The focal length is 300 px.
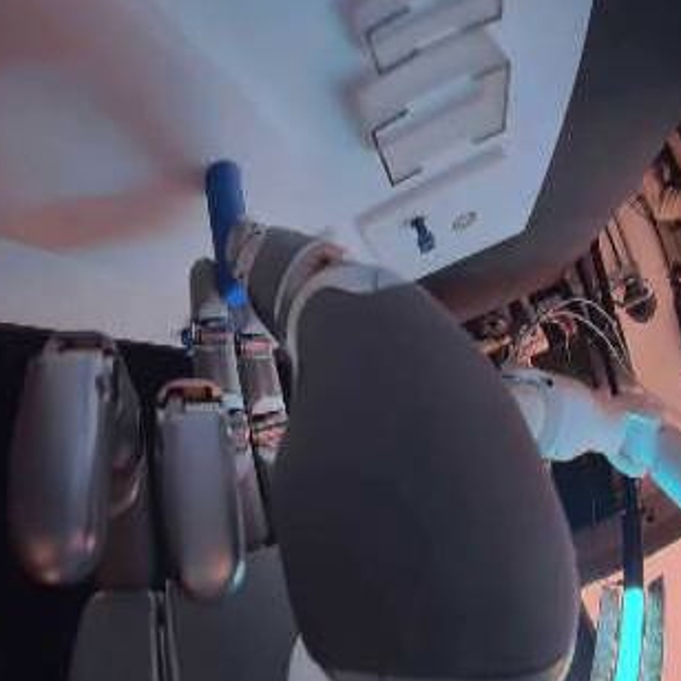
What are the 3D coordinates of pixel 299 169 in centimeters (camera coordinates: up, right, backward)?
(7.0, -2.0, -14.3)

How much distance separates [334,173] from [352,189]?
0.069 ft

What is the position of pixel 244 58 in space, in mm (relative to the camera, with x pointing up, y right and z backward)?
(78, -31, -83)

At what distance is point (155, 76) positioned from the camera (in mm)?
74

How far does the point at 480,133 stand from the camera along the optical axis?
5.31 inches

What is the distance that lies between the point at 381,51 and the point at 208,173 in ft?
0.28

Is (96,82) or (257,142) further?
(257,142)

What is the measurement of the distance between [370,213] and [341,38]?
0.12 metres

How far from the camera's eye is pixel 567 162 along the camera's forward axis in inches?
7.87

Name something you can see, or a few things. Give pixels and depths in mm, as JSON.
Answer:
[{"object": "small blue peg", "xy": [224, 197], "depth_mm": 117}]

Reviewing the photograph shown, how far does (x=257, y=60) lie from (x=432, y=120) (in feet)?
0.27

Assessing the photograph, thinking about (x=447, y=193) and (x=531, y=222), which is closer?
(x=447, y=193)

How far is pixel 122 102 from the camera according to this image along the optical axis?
7.5cm

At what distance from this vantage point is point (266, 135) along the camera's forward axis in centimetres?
11.8

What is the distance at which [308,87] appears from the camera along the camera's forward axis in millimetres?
103

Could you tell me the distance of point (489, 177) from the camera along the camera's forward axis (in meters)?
0.19

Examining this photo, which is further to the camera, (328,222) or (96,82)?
(328,222)

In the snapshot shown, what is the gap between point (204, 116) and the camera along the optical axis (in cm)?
9.8
